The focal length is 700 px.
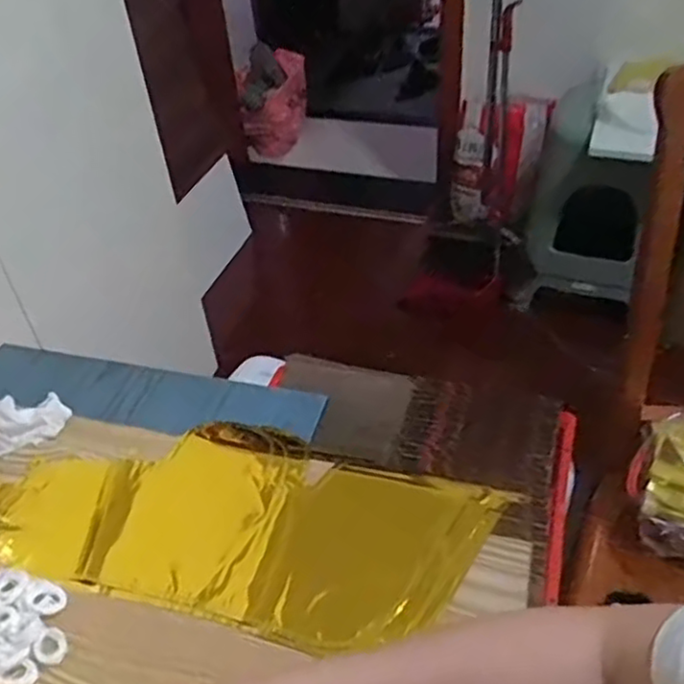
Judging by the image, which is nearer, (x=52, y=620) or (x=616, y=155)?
(x=52, y=620)

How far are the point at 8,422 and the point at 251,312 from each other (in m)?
1.173

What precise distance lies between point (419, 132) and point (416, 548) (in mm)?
2003

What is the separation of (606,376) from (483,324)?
31.8cm

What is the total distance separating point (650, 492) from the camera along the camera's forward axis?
0.920 m

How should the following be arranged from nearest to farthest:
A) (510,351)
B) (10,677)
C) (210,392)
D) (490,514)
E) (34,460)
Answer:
(10,677)
(490,514)
(34,460)
(210,392)
(510,351)

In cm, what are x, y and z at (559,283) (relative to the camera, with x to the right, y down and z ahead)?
(62.7, -16.8, 204.2)

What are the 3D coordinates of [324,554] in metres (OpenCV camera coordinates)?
(-0.014, 0.173, 0.568)

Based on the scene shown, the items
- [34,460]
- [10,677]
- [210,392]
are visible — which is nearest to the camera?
[10,677]

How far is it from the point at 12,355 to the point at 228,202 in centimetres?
101.1

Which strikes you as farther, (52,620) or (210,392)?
(210,392)

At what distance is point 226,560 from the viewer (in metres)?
0.559

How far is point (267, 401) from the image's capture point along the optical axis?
725 mm

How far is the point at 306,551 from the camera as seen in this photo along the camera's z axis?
0.569 meters

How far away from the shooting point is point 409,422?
966mm

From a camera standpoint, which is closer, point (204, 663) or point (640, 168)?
point (204, 663)

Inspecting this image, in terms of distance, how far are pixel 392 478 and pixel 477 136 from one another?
1569 mm

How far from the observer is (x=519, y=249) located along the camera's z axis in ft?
7.117

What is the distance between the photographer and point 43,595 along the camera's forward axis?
53.8cm

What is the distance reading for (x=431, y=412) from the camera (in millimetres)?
977

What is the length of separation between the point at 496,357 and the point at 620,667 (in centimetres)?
142.9

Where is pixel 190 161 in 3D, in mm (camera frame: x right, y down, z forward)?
(-413, -491, 1903)

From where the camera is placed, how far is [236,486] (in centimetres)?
61.4
